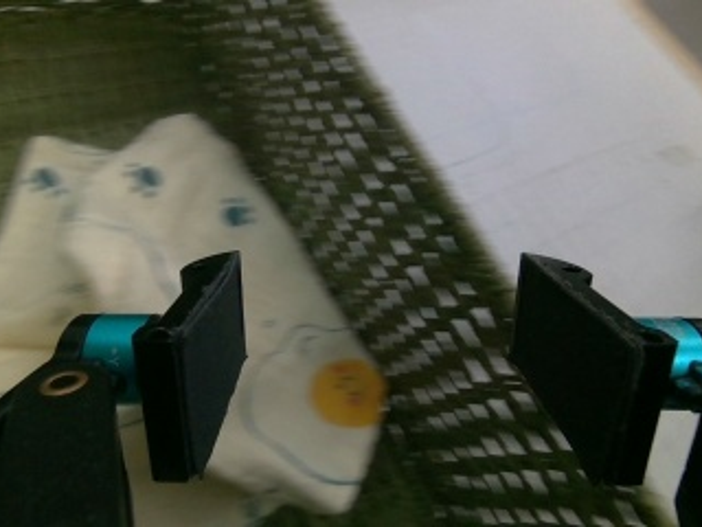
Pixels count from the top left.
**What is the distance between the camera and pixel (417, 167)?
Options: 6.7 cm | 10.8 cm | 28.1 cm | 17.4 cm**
17.4 cm

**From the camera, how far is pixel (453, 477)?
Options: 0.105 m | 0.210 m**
0.210 m

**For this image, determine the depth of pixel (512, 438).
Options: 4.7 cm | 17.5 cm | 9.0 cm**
17.5 cm

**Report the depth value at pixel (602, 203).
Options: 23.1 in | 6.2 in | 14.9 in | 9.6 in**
14.9 in

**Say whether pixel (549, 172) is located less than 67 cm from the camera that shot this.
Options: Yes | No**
Yes

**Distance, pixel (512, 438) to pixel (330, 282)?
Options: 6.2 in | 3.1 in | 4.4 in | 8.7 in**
4.4 in

